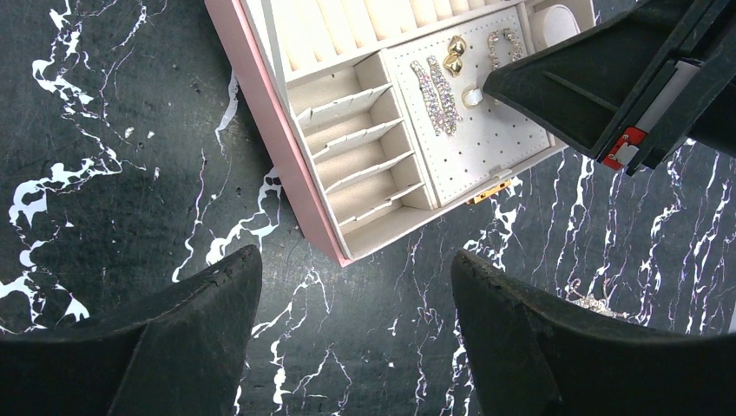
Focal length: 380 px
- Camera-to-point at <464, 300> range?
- 13.0cm
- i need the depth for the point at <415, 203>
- 23.2cm
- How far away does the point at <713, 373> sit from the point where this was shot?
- 4.3cm
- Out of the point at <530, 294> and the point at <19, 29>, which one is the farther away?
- The point at <19, 29>
